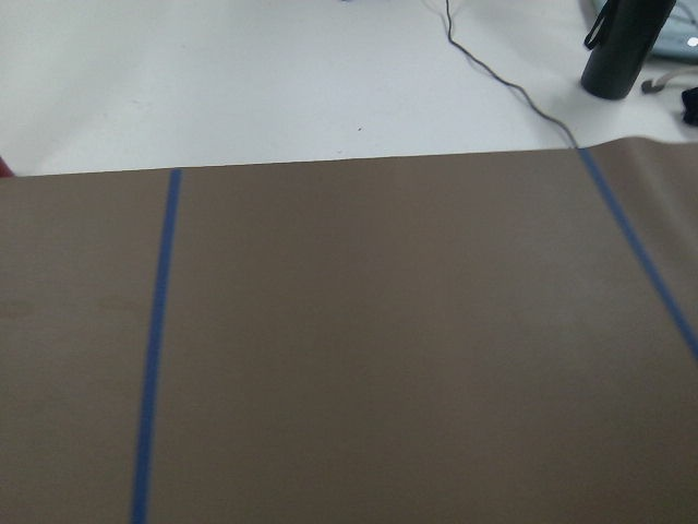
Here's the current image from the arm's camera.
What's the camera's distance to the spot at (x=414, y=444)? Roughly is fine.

0.33 m

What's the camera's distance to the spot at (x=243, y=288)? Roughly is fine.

0.40 m

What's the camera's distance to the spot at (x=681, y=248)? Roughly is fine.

0.40 m

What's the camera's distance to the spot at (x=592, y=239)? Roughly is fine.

0.41 m

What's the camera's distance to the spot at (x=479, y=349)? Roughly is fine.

0.36 m

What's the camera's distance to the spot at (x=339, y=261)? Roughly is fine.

0.41 m

